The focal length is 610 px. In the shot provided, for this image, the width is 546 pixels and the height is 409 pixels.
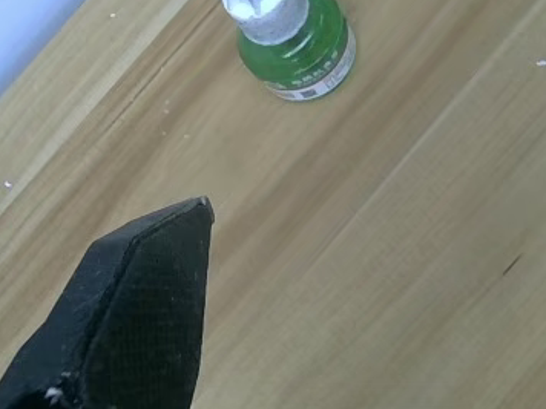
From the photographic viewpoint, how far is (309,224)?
261 millimetres

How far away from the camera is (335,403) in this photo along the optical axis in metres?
0.25

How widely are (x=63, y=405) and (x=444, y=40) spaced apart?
0.23 m

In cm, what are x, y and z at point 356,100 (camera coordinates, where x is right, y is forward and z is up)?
(3.7, 26.3, 4.6)

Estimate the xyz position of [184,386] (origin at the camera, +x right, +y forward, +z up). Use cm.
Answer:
(-1.2, 8.8, -2.5)

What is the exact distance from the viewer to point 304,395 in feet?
0.82

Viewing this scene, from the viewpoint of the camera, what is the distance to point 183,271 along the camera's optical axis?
94 millimetres

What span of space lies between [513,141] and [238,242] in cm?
12.5

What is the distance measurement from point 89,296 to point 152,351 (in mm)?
11

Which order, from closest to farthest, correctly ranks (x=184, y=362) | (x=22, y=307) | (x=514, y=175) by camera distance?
(x=184, y=362)
(x=514, y=175)
(x=22, y=307)

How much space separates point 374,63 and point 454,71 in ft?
0.12

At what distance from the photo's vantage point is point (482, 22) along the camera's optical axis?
0.25 metres

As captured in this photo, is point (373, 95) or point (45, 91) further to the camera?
point (45, 91)

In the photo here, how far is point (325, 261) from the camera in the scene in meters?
0.26

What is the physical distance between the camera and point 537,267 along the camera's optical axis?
0.22m

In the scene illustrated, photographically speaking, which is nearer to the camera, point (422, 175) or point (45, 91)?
point (422, 175)

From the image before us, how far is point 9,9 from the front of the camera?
0.34 m

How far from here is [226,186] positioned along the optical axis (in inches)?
11.06

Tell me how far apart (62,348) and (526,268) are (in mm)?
197

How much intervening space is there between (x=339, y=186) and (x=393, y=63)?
2.35 inches

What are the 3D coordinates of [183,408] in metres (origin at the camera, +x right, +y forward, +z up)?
(-0.012, 0.087, -0.028)

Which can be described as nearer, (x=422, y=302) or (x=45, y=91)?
(x=422, y=302)

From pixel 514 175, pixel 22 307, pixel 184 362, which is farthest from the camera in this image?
pixel 22 307
